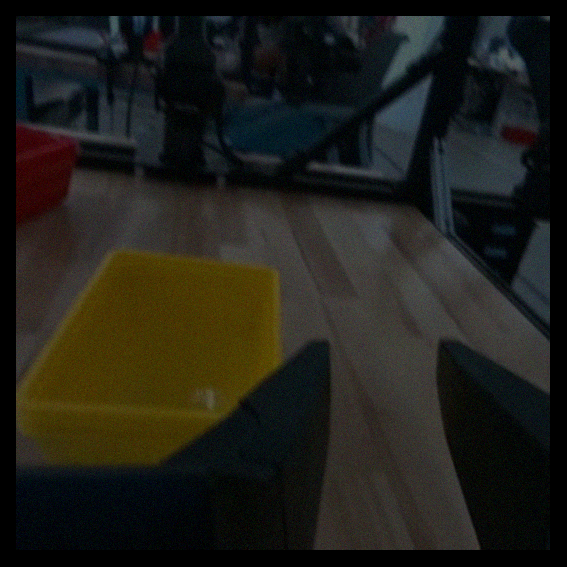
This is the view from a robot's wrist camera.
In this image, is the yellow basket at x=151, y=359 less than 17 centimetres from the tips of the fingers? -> no
